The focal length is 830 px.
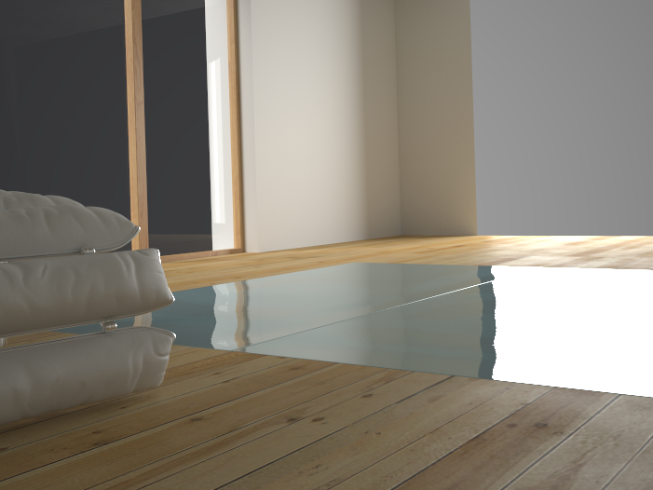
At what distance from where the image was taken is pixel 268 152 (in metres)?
5.92

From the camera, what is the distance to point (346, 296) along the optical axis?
10.6 feet

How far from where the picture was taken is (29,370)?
1.45 m

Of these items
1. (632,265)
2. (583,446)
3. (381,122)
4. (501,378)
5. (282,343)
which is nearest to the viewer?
(583,446)

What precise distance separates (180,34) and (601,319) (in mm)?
3712

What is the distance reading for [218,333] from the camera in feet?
8.00

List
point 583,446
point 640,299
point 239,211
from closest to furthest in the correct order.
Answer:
point 583,446 < point 640,299 < point 239,211

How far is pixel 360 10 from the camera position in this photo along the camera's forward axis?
6.97m

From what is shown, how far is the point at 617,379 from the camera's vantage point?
175 centimetres

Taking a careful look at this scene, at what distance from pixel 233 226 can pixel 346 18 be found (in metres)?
2.15

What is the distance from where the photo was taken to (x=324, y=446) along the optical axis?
1339 millimetres

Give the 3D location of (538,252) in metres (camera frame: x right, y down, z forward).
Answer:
(1.29, 0.05, 5.10)

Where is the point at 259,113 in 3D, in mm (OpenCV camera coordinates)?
(-478, -939, 5824)

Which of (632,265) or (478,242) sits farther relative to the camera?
(478,242)

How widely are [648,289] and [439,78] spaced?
4.38m

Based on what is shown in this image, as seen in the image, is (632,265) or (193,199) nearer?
(632,265)

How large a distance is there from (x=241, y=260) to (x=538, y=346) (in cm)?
324

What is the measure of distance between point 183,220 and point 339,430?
4129mm

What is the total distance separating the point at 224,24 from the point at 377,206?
2.25 meters

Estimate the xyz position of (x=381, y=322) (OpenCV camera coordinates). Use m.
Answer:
(0.17, 0.24, 2.57)

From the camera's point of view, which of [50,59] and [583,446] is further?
[50,59]

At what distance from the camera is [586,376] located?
178cm

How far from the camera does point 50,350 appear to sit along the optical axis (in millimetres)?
1504
